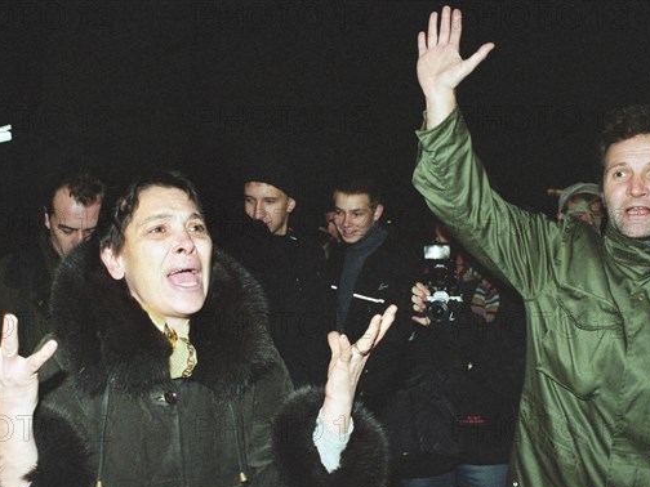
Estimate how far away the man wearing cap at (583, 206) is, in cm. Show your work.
Edge pixels: (594, 183), (594, 229)
True size ≈ 26.8 cm
Apparent size = 229 − 183 = 46 px
Focal length ≈ 650 px
Distance = focal length × true size / apparent size = 650 × 26.8 / 46 = 378.7 cm
